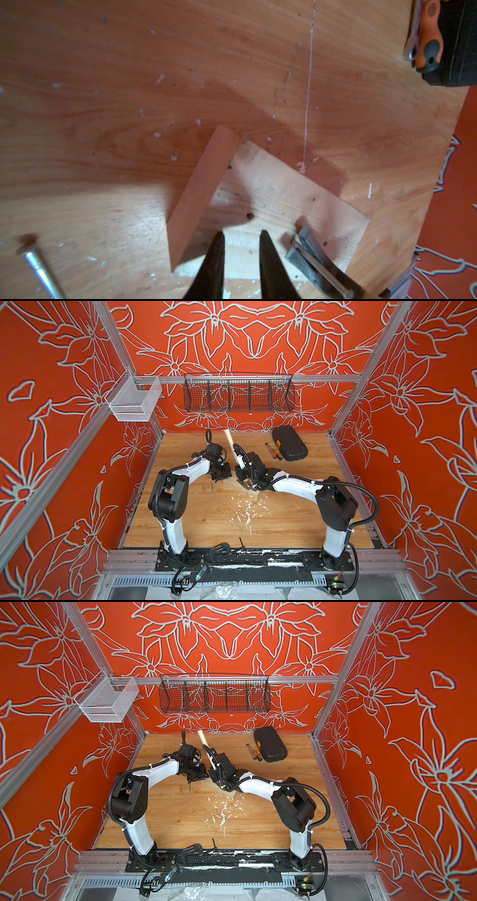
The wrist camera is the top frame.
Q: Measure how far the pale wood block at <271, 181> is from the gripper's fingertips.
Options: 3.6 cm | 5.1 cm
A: 3.6 cm
